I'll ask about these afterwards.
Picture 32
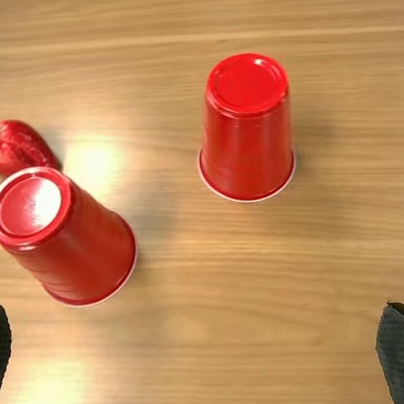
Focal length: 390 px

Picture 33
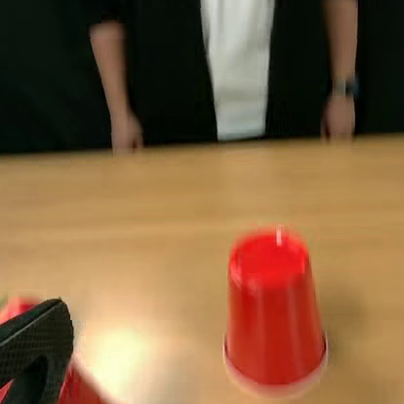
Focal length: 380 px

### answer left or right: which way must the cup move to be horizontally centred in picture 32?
right

